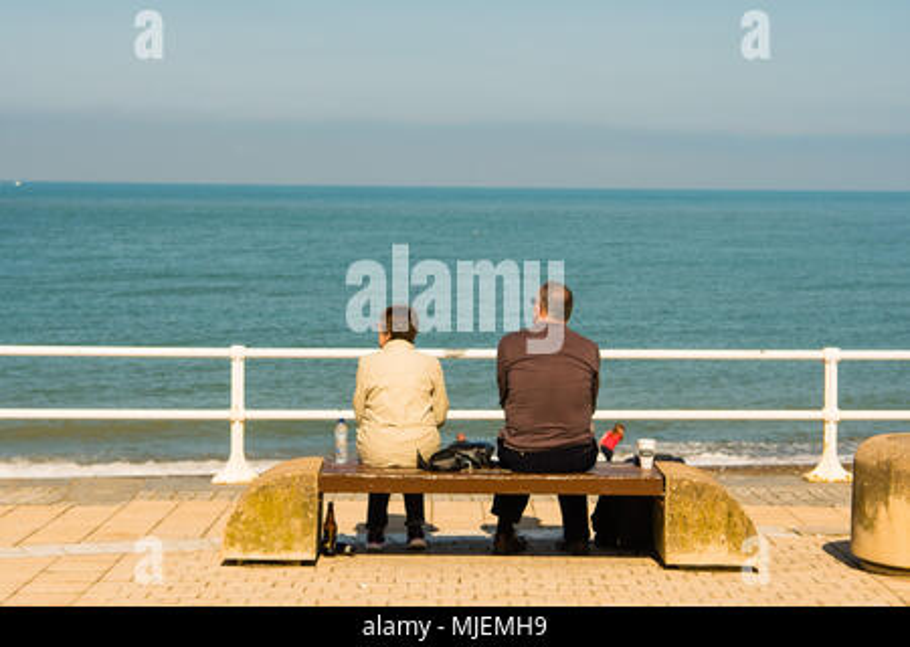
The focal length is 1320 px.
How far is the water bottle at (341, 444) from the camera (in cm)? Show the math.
Endpoints: (341, 419), (342, 464)
Physical span ≈ 27.2 cm
Span in pixels = √((342 − 341)² + (464 − 419)²) = 45 px
Distance from the camera = focal length × physical span ÷ span in pixels = 1320 × 27.2 ÷ 45 = 797.9 cm
